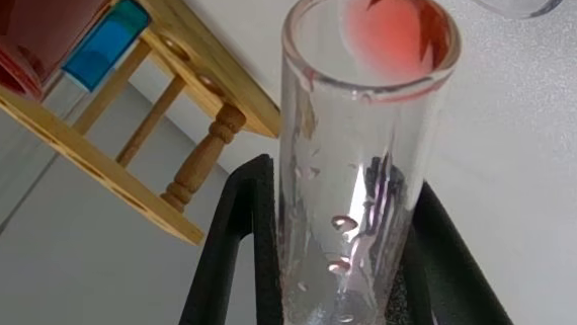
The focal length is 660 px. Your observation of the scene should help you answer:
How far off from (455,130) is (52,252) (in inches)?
15.78

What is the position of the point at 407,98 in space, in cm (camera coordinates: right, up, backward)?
(1.6, 0.8, -8.7)

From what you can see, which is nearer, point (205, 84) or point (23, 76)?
point (23, 76)

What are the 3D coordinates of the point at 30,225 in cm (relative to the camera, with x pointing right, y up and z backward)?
(-21.0, -5.1, -52.4)

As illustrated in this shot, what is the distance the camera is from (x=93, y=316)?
0.579 meters

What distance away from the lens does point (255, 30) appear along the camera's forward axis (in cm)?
28.7

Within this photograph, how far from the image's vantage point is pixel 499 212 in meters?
0.294

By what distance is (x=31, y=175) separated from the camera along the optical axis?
0.517 metres

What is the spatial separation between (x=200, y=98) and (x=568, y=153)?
22.2 centimetres

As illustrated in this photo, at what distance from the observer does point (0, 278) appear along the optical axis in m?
0.517

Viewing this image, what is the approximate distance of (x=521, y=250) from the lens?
0.322 m

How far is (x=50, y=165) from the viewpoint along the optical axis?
0.526 metres

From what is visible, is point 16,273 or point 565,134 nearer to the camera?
point 565,134

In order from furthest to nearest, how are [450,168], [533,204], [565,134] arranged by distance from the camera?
1. [450,168]
2. [533,204]
3. [565,134]

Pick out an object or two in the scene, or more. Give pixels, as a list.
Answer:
- clear test tube [353,246]

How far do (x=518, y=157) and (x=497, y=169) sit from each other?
2.0 cm

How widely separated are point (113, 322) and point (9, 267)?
11.7 centimetres

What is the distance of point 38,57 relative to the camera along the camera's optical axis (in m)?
0.138
